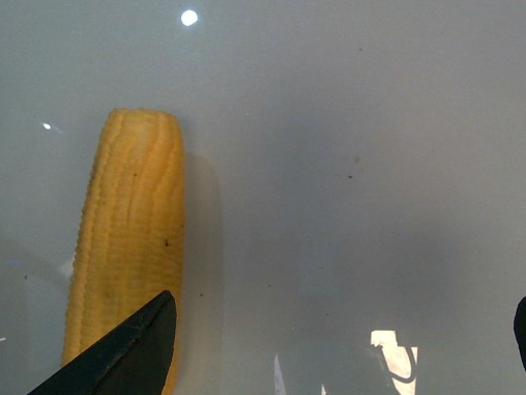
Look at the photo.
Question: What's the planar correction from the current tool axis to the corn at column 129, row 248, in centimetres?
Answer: It's 9.2 centimetres left and 3.8 centimetres down in the gripper's frame.

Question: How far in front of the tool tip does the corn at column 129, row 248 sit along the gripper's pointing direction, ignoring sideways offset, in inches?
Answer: 3.2 inches.

